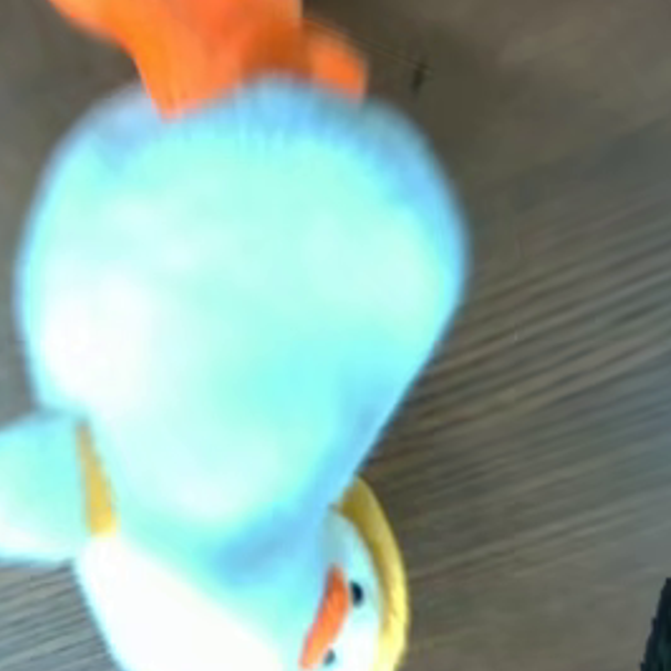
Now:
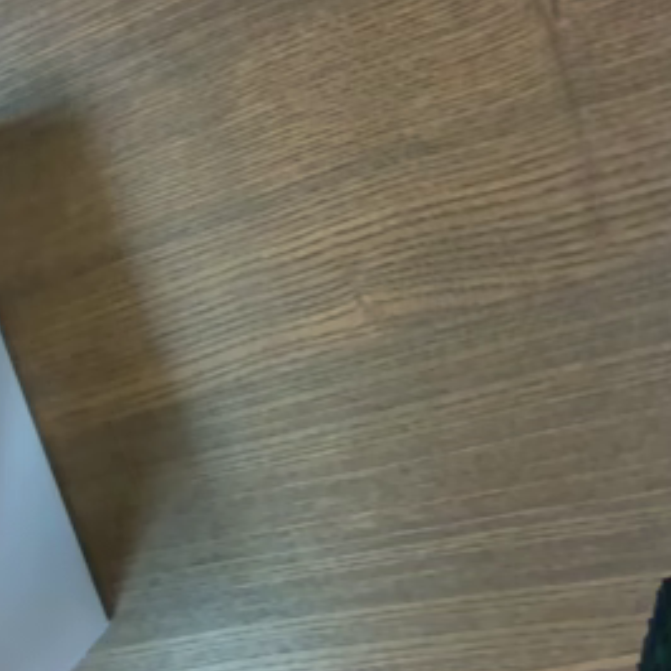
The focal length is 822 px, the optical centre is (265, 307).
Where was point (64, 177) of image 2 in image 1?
out of view
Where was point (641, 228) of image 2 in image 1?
[441, 413]
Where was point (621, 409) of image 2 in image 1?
[438, 630]
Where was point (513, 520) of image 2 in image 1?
out of view
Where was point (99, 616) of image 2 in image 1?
out of view
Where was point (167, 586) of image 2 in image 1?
out of view
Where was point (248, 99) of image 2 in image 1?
out of view
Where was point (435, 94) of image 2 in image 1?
hidden
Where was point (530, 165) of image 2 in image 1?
hidden
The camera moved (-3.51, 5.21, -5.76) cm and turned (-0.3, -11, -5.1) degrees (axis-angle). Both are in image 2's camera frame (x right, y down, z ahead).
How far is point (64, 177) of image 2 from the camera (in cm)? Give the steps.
Same point in image 1: out of view, so can't triangulate
Depth by eye ≈ 28.0 cm
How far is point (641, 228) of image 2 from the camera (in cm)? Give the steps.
Same point in image 1: (441, 413)
Lens distortion: small
With the camera's turn undone = (441, 413) rotated by (0.3, 11, 5.1) degrees = (604, 438)
Disparity in y = 438 - 228 = 210 px
Pixels from centre = 438 - 307 = 131 px
Depth = (focal length · move down - pixels from centre · move ahead) / disparity = (822 · 5.21 - 131 · (-5.76)) / 210 = (4282.62 - (-754.56)) / 210 = 5037.18 / 210 = 24.0 cm
